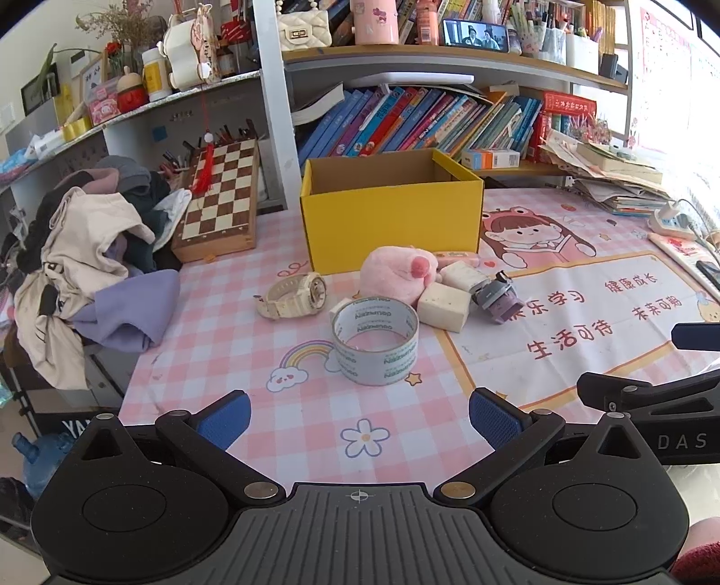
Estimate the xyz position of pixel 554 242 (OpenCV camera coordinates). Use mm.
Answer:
(334, -118, 503)

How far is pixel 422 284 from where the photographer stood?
359 millimetres

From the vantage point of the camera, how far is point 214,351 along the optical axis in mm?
365

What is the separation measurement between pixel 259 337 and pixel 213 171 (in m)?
0.414

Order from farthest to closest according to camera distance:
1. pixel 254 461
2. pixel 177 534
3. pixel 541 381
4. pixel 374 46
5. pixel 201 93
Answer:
pixel 201 93 → pixel 374 46 → pixel 541 381 → pixel 254 461 → pixel 177 534

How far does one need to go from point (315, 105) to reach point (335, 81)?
0.251m

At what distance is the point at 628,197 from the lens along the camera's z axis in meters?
0.561

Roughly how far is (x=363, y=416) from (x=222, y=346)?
0.192 meters

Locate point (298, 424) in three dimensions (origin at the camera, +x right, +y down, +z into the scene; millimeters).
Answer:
(-56, 102, 285)

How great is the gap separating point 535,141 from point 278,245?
2.357 ft

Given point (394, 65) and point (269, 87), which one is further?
point (394, 65)

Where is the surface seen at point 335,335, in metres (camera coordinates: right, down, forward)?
(-0.024, 0.023, 0.307)

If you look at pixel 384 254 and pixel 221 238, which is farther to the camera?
pixel 221 238

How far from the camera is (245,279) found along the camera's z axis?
481mm

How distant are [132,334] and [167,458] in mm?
376

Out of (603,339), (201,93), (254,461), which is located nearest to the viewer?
(254,461)

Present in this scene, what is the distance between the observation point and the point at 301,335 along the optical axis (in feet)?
1.232

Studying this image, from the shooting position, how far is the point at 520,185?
783mm

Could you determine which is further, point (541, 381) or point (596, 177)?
point (596, 177)

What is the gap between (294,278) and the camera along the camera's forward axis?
0.432m

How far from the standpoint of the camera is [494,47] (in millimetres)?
524

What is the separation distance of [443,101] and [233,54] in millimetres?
490

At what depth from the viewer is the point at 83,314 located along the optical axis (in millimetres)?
384
